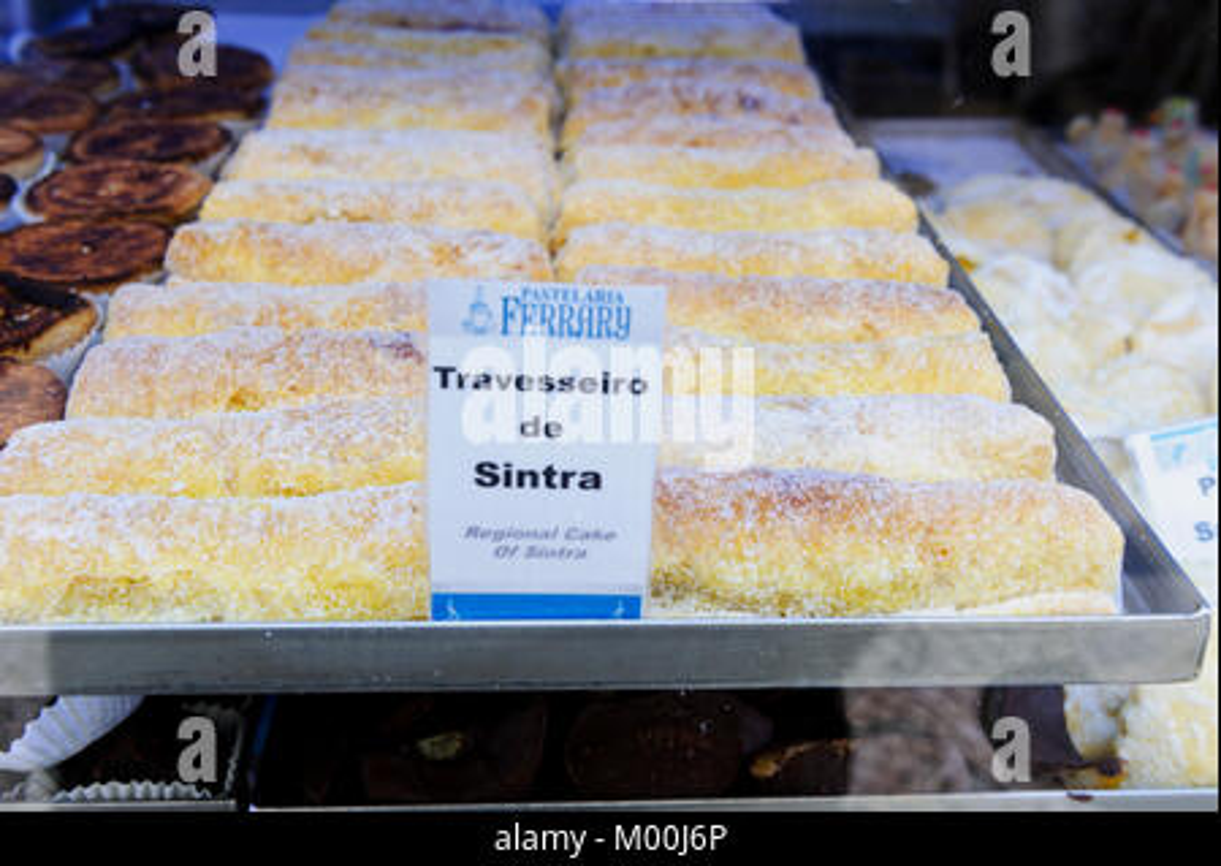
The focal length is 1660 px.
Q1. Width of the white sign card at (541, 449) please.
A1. about 5.3 centimeters

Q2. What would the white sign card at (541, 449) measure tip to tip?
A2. about 7.8 centimeters

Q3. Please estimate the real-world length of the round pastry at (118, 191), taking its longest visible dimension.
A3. about 6.6 centimeters

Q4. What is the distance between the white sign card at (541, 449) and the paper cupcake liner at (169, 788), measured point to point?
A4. about 16.6 centimeters

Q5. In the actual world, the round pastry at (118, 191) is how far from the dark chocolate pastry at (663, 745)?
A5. about 28.6 centimeters

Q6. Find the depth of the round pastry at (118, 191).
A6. about 60.0 centimeters

